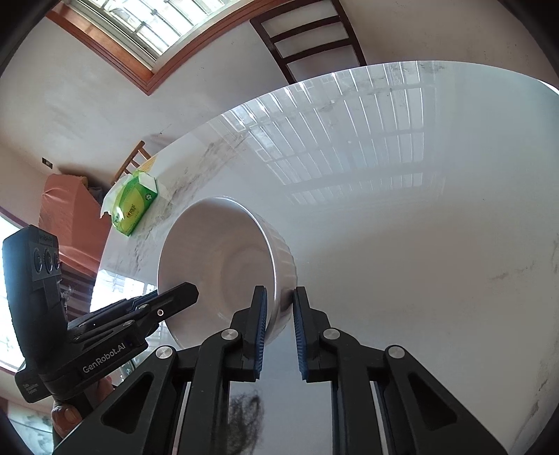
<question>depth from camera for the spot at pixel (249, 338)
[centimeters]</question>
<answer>Maybe 7.3 cm.</answer>
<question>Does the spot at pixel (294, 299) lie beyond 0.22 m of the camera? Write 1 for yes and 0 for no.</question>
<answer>0</answer>
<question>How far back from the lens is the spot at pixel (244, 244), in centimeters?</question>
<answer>Estimated at 17.0 cm.</answer>
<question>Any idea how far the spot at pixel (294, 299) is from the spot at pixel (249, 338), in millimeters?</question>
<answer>Just about 40 mm.</answer>
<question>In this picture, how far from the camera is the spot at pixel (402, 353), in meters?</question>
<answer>The camera is 0.062 m from the spot at pixel (402, 353).</answer>
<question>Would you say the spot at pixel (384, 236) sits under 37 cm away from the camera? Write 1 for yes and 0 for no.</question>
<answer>1</answer>
